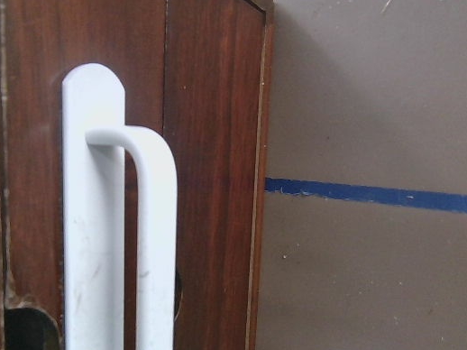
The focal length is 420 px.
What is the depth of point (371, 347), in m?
0.259
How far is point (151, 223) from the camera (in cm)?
13.8
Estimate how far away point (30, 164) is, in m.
0.135
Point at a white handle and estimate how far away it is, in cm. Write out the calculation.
Position in the image: (96, 133)
Opposite edges: (65, 247), (174, 247)
Span in the image = 174 - 65 = 109 px
Actual span ≈ 3.9 cm
Distance from the camera = focal length · actual span / span in the image = 420 · 3.9 / 109 = 15.0 cm
